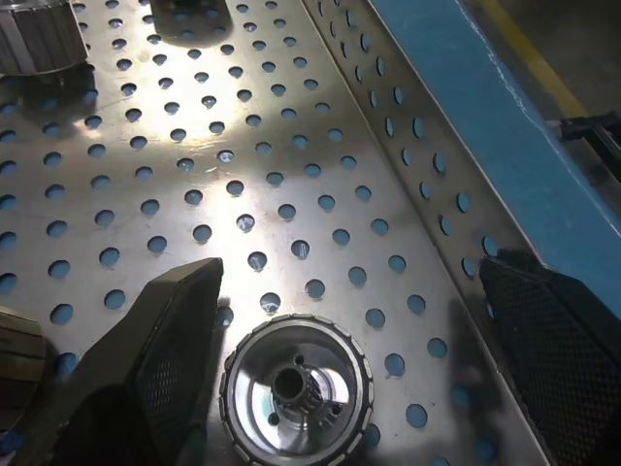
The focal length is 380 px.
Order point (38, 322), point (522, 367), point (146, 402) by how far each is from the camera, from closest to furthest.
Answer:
1. point (146, 402)
2. point (522, 367)
3. point (38, 322)

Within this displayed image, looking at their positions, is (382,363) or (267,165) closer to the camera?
(382,363)

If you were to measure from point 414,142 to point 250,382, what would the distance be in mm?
92

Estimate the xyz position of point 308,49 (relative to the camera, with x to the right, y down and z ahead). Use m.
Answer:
(-0.001, -0.086, 0.177)

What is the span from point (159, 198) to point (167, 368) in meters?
0.08

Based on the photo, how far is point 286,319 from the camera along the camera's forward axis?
10.3cm

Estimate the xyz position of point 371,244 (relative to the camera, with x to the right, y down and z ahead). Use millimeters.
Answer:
(21, 3, 131)

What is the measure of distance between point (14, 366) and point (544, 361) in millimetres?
123

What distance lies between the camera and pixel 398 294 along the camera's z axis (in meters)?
0.12

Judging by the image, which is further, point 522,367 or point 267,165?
point 267,165

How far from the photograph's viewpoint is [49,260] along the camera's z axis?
0.398 ft

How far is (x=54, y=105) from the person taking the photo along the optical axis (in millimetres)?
155

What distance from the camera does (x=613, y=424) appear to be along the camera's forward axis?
58mm

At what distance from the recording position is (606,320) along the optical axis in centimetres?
6.6

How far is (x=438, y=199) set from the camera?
123mm

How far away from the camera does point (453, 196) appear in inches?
4.59

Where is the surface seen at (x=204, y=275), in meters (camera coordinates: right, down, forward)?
(-0.025, 0.010, 0.091)

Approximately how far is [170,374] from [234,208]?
0.07m

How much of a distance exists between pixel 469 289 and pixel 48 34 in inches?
7.25

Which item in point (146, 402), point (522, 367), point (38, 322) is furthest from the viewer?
point (38, 322)

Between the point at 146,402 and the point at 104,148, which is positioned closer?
the point at 146,402

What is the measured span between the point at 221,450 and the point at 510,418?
0.260ft

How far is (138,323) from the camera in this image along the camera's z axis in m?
0.07
